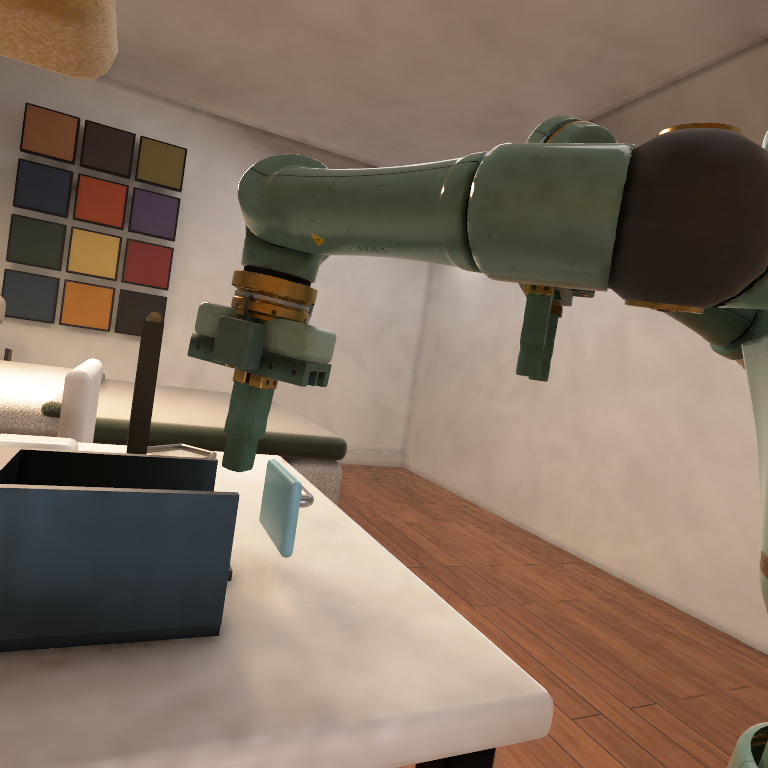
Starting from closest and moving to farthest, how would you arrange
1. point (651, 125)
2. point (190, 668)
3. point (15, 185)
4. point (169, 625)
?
point (190, 668)
point (169, 625)
point (651, 125)
point (15, 185)

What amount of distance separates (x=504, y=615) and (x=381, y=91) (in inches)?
125.13

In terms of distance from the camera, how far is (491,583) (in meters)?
2.54

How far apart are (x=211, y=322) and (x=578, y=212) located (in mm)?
297

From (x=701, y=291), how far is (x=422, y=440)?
185.64 inches

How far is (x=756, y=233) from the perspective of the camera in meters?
0.24

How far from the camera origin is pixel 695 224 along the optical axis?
0.800 feet

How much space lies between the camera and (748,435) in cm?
237.3

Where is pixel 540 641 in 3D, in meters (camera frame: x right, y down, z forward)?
(0.586, 0.965, 2.024)

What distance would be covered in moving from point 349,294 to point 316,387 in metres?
0.89

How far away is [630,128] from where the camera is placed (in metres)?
3.18

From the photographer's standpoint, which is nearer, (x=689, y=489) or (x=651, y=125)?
(x=689, y=489)

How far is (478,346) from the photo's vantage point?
4.32 metres

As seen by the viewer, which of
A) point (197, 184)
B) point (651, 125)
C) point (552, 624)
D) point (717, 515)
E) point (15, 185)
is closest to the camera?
point (552, 624)

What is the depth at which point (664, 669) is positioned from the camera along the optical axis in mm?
1951

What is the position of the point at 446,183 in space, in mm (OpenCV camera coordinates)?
(36, -114, 307)

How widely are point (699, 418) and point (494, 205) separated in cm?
273.2

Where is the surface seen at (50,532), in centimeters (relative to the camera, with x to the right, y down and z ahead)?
(-18.0, 8.0, 29.2)

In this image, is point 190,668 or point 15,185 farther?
point 15,185

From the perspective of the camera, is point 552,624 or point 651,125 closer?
point 552,624

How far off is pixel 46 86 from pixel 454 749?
189.78 inches

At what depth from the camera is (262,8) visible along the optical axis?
284.3 cm

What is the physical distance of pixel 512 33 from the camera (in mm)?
2744
